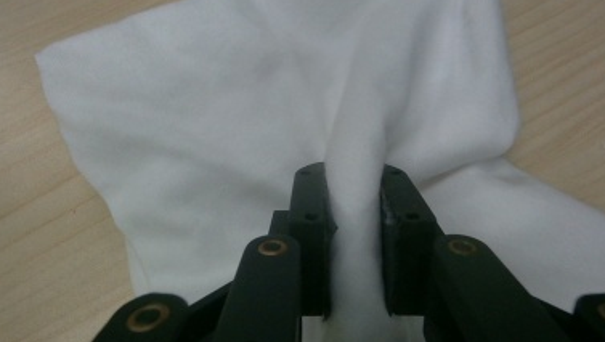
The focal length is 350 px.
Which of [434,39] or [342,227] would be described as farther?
[434,39]

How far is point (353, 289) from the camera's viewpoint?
82mm

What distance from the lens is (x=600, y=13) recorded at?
0.457ft

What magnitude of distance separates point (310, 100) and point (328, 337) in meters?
0.068

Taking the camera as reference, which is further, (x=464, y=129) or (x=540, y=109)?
(x=540, y=109)

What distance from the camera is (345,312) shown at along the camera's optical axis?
0.266 ft

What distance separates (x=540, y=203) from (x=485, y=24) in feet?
0.227

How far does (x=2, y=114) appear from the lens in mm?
144

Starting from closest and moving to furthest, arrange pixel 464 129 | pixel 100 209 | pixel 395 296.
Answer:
pixel 395 296
pixel 464 129
pixel 100 209

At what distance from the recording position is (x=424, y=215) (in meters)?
0.077

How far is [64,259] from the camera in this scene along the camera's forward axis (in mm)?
120

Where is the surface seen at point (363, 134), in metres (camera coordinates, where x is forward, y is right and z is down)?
(0.096, 0.017, -0.010)

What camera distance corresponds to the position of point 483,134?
0.098 meters

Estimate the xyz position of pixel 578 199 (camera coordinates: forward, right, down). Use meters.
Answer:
(0.098, 0.081, 0.008)

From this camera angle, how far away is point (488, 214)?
92 millimetres

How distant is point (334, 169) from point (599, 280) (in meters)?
0.071

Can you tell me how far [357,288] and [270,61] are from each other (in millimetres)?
75

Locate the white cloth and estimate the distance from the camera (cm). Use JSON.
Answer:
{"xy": [239, 129], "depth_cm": 10.2}
